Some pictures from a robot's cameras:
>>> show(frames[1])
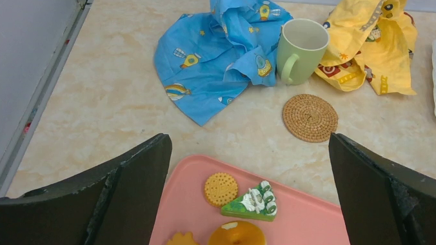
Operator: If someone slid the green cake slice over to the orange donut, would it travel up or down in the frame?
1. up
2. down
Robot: 2.
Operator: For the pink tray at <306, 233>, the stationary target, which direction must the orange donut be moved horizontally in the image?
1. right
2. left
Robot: 1.
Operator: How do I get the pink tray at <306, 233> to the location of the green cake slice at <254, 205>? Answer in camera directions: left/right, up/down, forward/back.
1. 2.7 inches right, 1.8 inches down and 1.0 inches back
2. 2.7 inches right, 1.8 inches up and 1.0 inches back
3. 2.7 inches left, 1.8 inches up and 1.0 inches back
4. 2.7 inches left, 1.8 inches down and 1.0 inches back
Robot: 3.
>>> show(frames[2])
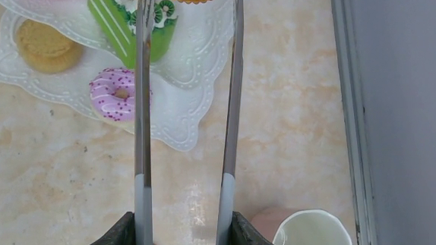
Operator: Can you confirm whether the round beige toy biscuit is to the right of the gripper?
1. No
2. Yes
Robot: 1.
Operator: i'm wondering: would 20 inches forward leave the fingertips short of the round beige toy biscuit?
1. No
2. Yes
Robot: 1.
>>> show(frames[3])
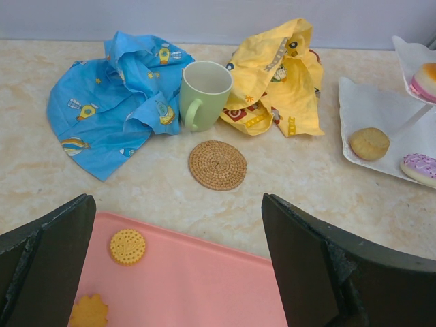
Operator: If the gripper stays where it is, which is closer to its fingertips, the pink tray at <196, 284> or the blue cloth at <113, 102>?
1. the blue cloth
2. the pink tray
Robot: 2.
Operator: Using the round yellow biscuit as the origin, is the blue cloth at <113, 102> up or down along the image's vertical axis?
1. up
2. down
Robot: 1.
